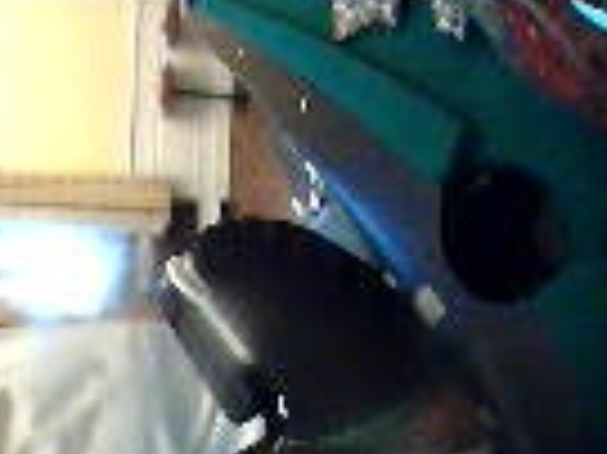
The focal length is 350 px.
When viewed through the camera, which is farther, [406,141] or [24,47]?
[24,47]

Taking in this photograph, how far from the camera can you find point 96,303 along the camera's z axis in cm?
239.6

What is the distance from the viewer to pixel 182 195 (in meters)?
2.632

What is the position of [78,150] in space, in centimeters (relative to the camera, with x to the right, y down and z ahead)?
(-167.5, -56.6, 223.3)

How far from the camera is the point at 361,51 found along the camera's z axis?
1.327 ft

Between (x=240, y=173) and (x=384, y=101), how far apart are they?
2298mm

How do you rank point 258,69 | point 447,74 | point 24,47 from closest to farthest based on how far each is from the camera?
point 447,74
point 258,69
point 24,47

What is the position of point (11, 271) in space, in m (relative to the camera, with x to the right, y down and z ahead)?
(-2.176, 0.466, 2.069)

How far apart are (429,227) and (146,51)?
271.5 cm

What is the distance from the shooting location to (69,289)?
230.2 centimetres

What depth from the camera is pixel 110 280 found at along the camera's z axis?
239.0cm

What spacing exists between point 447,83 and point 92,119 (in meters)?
2.651

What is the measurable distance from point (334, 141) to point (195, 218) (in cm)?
240.5

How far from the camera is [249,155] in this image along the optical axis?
2400mm

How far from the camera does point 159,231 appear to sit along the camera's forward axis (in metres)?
2.376

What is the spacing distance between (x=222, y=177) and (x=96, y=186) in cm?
99.8

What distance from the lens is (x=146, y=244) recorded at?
7.682 feet

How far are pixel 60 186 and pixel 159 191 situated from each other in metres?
0.773

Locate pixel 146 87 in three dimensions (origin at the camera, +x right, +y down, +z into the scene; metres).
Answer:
(-1.148, -1.081, 2.356)

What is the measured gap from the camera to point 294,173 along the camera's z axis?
1.882 m

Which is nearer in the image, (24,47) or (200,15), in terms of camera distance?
(200,15)

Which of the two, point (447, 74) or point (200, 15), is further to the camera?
point (200, 15)

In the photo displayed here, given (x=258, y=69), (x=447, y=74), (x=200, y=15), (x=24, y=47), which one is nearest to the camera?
(x=447, y=74)
